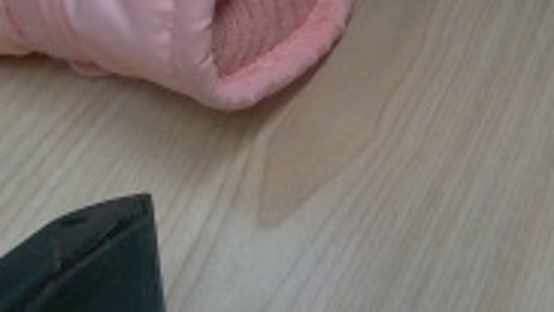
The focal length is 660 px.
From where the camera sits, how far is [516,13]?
169mm

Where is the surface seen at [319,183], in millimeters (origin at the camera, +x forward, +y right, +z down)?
(147, 10, 6)

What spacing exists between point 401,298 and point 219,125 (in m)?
0.064

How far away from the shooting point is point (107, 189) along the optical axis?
159 millimetres

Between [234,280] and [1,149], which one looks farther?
[1,149]

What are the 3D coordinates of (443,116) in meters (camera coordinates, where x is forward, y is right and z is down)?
(0.152, 0.039, -0.009)

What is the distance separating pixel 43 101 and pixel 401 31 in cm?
9.3

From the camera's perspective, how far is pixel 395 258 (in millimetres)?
131

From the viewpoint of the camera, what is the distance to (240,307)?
13.2 cm

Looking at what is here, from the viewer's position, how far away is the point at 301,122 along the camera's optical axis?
16.0cm

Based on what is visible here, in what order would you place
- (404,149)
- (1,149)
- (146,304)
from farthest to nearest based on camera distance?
1. (1,149)
2. (404,149)
3. (146,304)

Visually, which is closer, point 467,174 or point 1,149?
point 467,174

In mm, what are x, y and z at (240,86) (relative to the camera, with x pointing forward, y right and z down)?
(152, -7, -15)

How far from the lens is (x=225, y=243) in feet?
0.466

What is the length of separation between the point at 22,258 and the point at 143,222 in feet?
0.054

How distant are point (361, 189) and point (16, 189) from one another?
8.0 centimetres

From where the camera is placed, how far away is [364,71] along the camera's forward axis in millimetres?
166

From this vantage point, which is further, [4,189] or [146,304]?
[4,189]

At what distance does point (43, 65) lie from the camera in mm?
192

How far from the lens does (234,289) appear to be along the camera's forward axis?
13.4 centimetres

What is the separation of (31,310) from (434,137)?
0.331ft

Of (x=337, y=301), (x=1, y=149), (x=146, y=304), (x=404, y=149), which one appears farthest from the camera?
(x=1, y=149)

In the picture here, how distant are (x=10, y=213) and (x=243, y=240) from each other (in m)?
0.055
